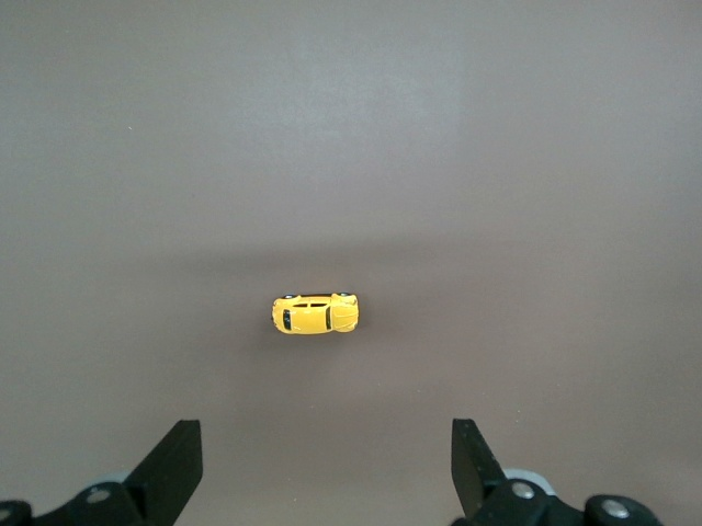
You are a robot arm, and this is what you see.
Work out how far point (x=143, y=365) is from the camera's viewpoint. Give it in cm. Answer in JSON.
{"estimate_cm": 54.8}

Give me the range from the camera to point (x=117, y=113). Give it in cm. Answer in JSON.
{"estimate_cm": 47.7}

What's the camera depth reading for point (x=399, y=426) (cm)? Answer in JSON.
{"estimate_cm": 59.0}

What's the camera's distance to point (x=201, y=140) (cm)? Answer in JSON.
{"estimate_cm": 49.0}

